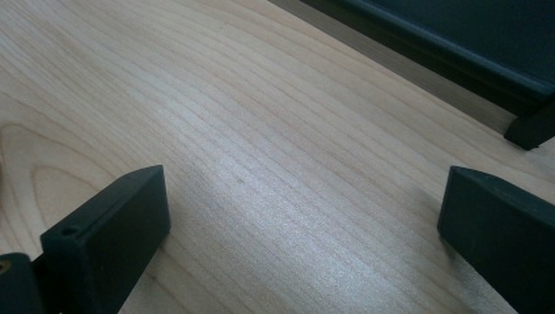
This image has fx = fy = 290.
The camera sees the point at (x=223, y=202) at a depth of 8.1 centimetres.
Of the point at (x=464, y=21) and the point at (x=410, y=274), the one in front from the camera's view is the point at (x=410, y=274).
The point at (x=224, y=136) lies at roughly 9.1 centimetres from the camera.
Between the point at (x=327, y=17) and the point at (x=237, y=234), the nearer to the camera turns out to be the point at (x=237, y=234).
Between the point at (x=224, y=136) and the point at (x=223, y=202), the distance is 2.2 centimetres.
